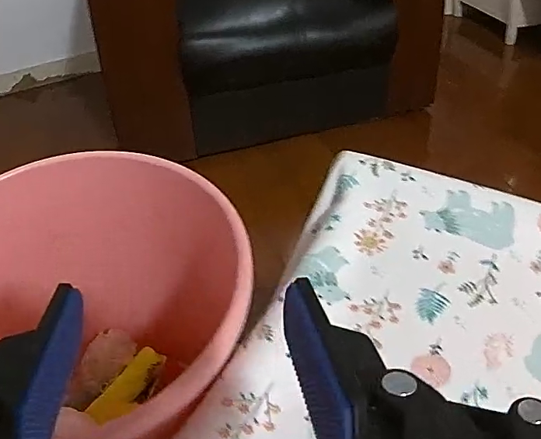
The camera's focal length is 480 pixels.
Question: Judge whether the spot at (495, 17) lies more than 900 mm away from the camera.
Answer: Yes.

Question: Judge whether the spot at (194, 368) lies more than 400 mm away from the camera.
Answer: No.

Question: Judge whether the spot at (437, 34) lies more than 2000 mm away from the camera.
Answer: No.

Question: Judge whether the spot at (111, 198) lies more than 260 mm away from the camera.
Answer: Yes.

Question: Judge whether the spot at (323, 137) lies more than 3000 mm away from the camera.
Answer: No.

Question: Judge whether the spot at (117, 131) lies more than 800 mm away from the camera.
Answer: Yes.

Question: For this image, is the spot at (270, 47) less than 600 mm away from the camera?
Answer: No.

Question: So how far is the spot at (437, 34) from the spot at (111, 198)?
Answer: Just about 1118 mm.

